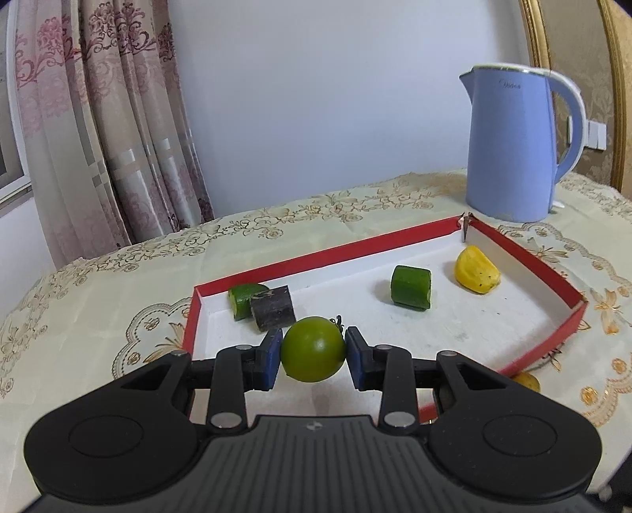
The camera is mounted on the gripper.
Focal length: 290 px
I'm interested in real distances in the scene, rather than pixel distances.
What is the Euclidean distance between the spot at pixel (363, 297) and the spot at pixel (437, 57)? 903 mm
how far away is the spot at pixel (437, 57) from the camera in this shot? 724 mm
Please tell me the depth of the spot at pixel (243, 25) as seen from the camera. 806 mm
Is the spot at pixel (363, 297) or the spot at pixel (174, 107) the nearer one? The spot at pixel (363, 297)
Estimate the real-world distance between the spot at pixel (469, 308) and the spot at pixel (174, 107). 1162 mm
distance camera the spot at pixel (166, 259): 414 mm
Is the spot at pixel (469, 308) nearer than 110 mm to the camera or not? No
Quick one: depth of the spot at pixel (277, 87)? 925 mm
